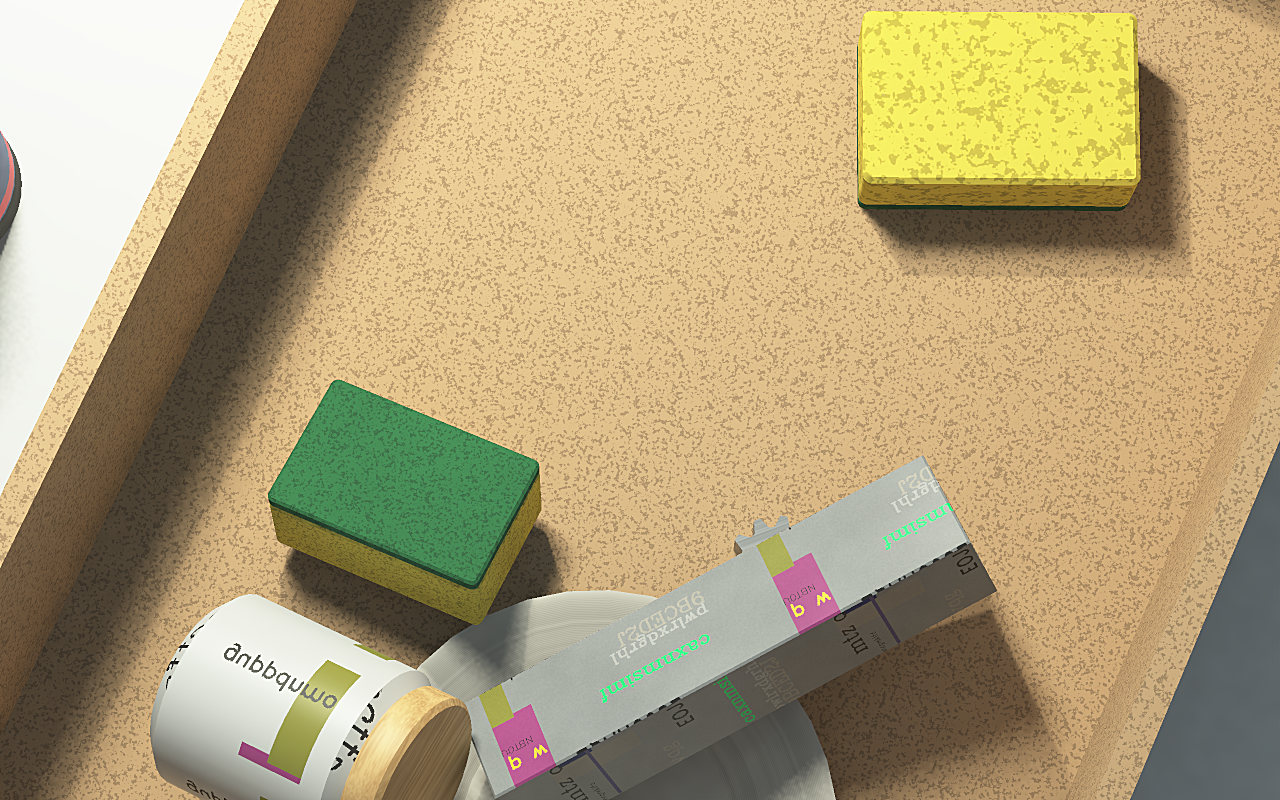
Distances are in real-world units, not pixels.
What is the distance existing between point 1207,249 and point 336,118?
1.130 ft

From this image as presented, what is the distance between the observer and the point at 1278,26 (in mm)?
1325

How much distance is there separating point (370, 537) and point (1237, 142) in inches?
14.79

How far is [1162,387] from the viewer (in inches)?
51.00

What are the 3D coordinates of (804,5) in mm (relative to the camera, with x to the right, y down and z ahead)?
(65, -156, 1327)

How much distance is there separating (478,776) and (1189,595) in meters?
0.28

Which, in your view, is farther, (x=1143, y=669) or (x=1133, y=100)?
(x=1133, y=100)

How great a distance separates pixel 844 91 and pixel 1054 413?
0.15 metres

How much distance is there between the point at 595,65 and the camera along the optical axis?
4.340 feet

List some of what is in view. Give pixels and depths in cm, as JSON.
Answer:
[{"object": "box", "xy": [731, 644], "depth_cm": 120.6}]

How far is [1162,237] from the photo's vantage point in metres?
1.31

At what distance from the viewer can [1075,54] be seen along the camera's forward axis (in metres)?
1.28

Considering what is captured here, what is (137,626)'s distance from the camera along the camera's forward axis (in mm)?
1279

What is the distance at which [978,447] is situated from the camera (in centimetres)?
129.1

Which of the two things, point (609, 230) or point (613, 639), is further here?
point (609, 230)

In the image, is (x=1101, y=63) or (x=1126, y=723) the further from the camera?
(x=1101, y=63)

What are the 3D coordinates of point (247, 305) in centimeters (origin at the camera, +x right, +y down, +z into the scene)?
(-15.3, -3.7, 130.4)

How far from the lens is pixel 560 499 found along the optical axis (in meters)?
1.29
